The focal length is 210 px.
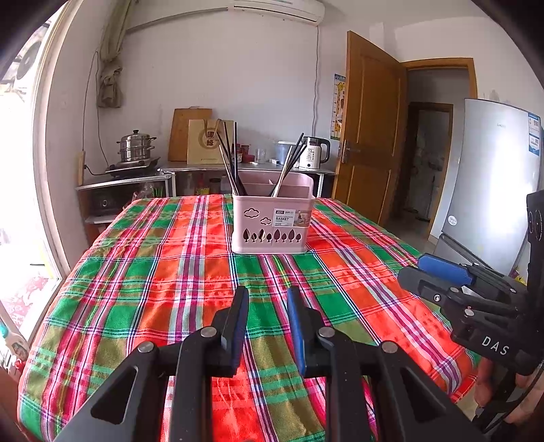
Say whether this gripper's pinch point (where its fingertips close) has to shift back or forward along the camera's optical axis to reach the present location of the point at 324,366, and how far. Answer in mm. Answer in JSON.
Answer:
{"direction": "back", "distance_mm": 67}

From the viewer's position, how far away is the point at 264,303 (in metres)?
0.275

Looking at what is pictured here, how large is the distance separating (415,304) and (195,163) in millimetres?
1425

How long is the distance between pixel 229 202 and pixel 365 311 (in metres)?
0.505

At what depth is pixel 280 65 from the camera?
1336 mm

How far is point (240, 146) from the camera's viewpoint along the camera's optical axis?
61.79 inches

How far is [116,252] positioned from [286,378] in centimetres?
36.9

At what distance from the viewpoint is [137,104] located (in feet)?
3.855

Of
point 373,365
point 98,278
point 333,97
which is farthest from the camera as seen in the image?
point 333,97

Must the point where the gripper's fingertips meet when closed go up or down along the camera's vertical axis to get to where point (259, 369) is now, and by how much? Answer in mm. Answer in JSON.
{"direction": "down", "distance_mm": 101}

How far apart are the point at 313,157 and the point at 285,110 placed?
606 mm

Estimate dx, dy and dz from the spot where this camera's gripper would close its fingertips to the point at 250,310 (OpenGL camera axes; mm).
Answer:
(-25, -60, -129)

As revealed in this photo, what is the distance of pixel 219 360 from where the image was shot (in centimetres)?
6.5

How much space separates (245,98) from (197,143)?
24.03 inches

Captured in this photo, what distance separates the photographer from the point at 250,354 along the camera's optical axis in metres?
0.201

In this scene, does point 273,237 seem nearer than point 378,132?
Yes

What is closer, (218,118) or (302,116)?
(218,118)

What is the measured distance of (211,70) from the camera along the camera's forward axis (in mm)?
1241

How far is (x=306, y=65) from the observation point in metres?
1.370

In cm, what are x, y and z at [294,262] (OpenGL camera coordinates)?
(4.4, -4.5, -36.9)

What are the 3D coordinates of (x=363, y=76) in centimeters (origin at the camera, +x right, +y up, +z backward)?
(72.0, 124.2, -112.4)

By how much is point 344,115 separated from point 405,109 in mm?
834

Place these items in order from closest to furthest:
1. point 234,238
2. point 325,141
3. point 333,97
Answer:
1. point 234,238
2. point 325,141
3. point 333,97

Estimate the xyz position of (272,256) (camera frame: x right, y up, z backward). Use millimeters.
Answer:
(5, -34, -385)

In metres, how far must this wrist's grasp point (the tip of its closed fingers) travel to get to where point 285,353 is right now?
0.120

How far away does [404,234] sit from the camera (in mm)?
2480

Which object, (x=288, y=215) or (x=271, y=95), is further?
(x=271, y=95)
